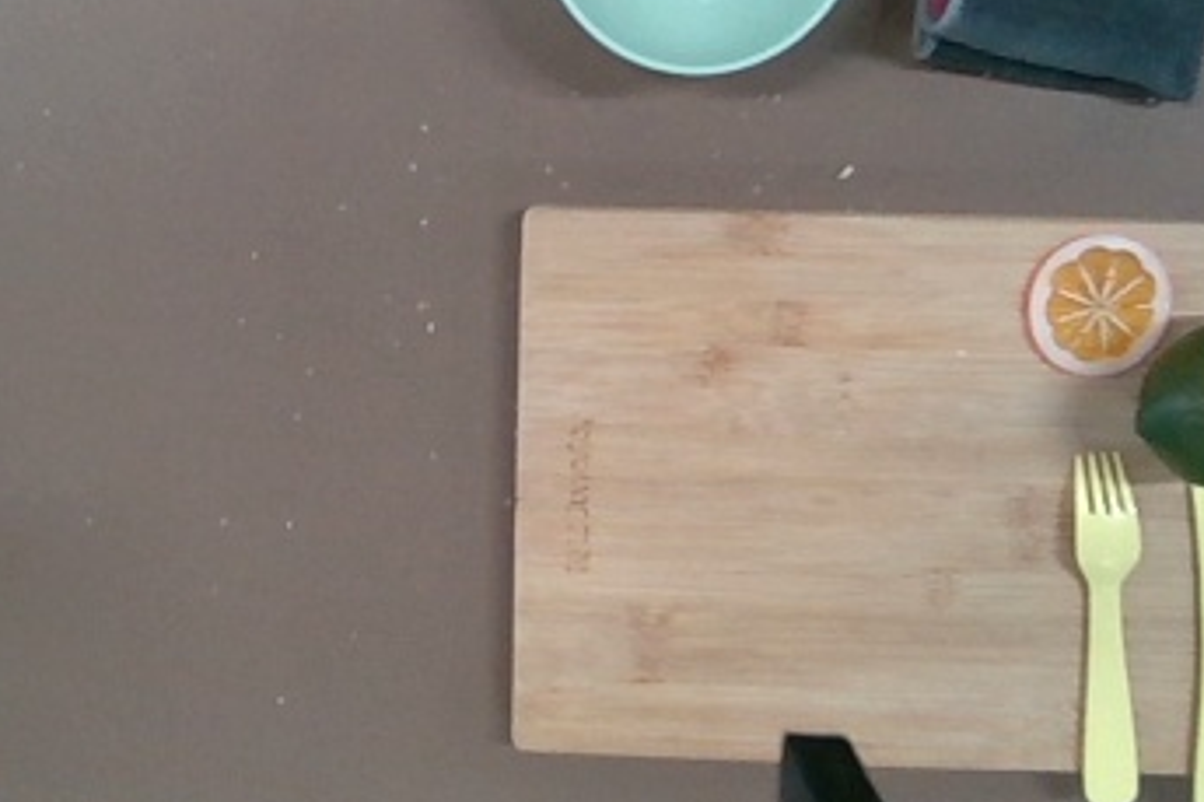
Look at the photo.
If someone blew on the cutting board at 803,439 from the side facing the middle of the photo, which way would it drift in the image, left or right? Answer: Right.
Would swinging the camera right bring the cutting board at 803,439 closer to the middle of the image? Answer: Yes.
